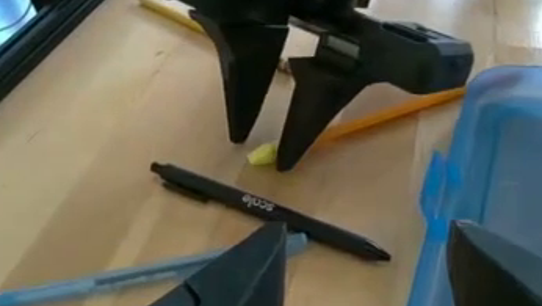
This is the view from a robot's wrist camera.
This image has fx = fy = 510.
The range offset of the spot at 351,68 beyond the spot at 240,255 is 0.150 meters.
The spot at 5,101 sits 0.371 meters from the camera.
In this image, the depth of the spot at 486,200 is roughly 0.257 meters.
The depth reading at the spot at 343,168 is 0.286 meters.
